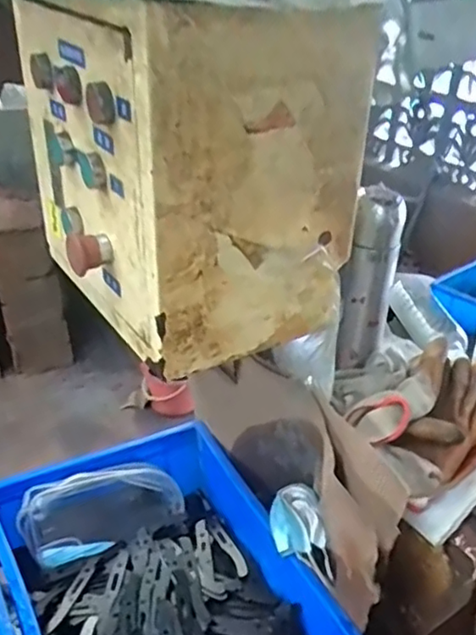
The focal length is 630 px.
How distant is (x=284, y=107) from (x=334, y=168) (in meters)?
0.07

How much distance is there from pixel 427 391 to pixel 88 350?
6.277ft

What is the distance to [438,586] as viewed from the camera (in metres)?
0.60

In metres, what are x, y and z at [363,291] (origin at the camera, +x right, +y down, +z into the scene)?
(0.140, -0.029, 0.698)

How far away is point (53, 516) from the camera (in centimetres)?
81.6

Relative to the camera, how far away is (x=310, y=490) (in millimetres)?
712

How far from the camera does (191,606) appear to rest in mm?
717

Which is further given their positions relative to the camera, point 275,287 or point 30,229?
point 30,229

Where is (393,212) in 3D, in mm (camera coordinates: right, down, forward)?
(165, -112, 666)

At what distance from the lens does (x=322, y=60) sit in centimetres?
48.6

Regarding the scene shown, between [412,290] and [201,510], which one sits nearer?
[201,510]

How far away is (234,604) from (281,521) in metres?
0.11

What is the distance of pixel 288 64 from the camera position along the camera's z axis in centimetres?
47.5

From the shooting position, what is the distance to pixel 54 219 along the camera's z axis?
2.319ft

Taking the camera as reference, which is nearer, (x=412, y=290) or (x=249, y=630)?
(x=249, y=630)

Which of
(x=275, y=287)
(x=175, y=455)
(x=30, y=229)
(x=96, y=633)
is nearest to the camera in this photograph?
(x=275, y=287)

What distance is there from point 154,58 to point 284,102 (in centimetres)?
10.7

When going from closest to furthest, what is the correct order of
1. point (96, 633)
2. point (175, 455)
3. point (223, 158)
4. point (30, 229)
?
1. point (223, 158)
2. point (96, 633)
3. point (175, 455)
4. point (30, 229)

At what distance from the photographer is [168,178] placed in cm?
46.5

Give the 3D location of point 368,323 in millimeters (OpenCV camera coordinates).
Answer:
(148, 6, 712)

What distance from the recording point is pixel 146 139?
0.46 metres

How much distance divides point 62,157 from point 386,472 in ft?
1.41

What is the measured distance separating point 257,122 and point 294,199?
7.5 cm
